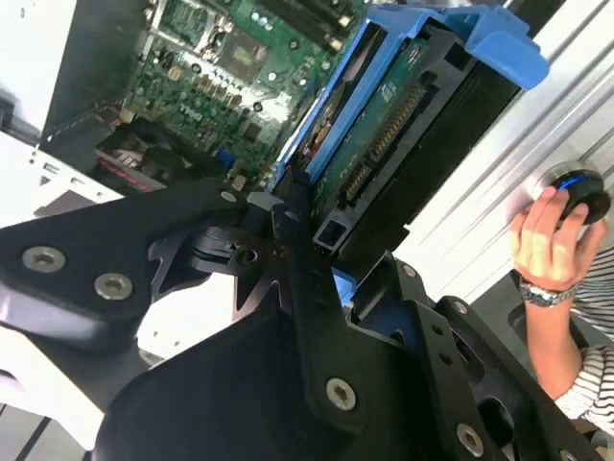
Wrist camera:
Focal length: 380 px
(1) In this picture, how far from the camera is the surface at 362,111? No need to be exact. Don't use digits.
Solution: Thirteen centimetres.
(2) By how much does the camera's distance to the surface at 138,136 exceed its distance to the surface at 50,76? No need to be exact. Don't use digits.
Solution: Eight centimetres.
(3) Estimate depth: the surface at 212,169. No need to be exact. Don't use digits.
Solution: Thirty-nine centimetres.
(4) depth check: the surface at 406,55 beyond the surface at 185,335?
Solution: No.
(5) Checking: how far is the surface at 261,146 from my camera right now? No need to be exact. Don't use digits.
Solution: Forty-four centimetres.
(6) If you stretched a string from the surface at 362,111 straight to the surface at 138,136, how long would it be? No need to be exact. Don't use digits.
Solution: Twenty-nine centimetres.
